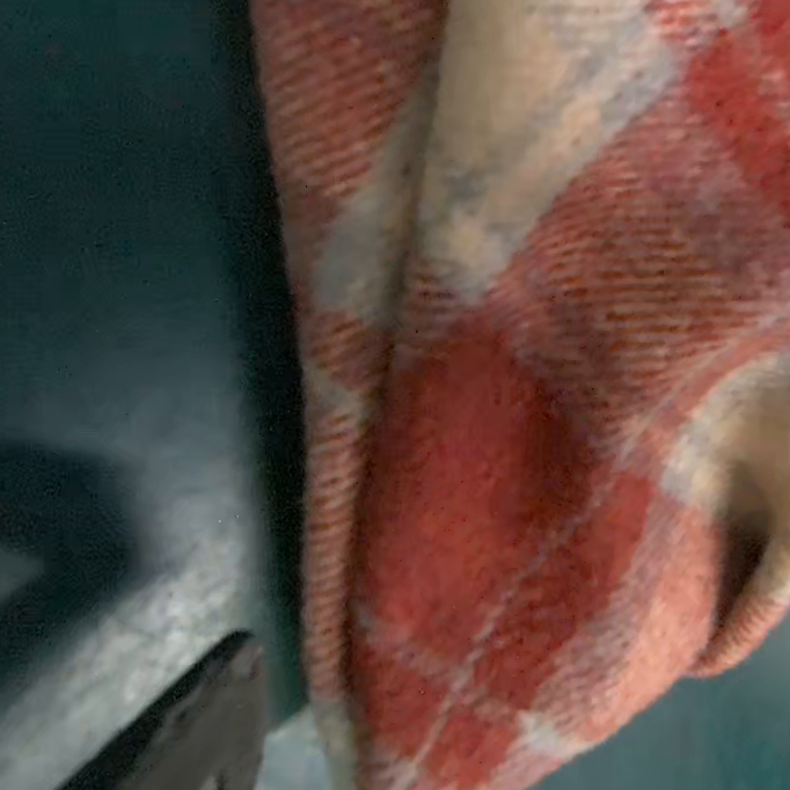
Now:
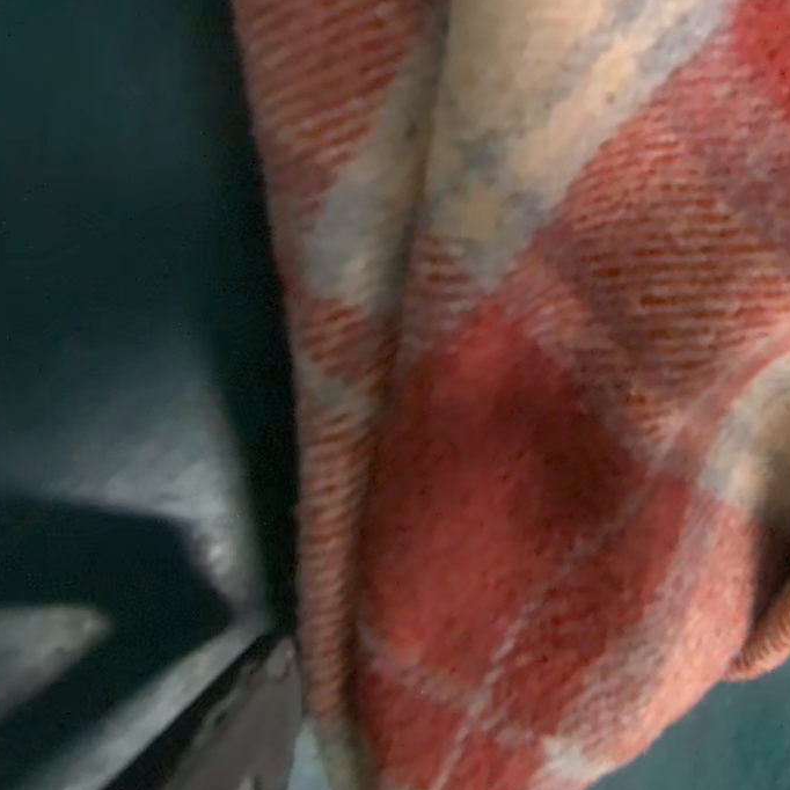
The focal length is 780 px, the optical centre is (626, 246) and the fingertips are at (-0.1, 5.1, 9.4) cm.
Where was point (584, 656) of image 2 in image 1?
[556, 639]
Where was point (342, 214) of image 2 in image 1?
[346, 241]
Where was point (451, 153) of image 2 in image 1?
[439, 188]
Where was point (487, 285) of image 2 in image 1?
[469, 301]
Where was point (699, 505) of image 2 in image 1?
[661, 503]
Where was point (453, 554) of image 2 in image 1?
[440, 541]
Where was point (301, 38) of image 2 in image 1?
[315, 91]
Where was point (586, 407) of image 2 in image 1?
[557, 411]
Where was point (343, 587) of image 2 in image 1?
[342, 571]
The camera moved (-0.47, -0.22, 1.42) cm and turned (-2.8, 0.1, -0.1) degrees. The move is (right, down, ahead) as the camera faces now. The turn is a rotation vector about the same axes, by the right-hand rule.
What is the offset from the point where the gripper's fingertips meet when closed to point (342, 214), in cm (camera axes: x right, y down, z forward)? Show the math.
In image 1: (346, 241)
Lens distortion: small, but non-square pixels can throw off triangulation
Depth by eye ≈ 8.4 cm
Right of the camera = (x − centre x) × depth / focal length = (342 − 626) × 8.4 / 780 = -3.1 cm
Down from the camera = (y − centre y) × depth / focal length = (214 − 246) × 8.4 / 780 = -0.3 cm
From the fingertips = (right, down, depth) − fingertips = (-3.1, -0.3, 8.4) − (-0.1, 5.1, 9.4) = (-3.0, -5.4, -1.0) cm
Would the fingertips close on that exact spot? no
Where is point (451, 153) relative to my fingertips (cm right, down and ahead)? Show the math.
In image 1: (439, 188)
Lens distortion: small
Without the rotation = (439, 188) rotated by (2.8, -0.1, 0.1) degrees = (437, 149)
Disparity in x = 437 − 451 = -14 px
Pixels from centre = 437 − 626 = -189 px
Depth = (focal length × move right − pixels from centre × move ahead) / disparity = (780 × (-0.47) − (-189) × 1.42) / (-14) = (-366.6 − (-268.38)) / (-14) = -98.22 / (-14) = 7.0 cm
Right of the camera = (x − centre x) × depth / focal length = (451 − 626) × 7.0 / 780 = -1.6 cm
Down from the camera = (y − centre y) × depth / focal length = (153 − 246) × 7.0 / 780 = -0.8 cm
From the fingertips = (right, down, depth) − fingertips = (-1.6, -0.8, 7.0) − (-0.1, 5.1, 9.4) = (-1.5, -5.9, -2.4) cm
Would the fingertips close on that exact spot? no
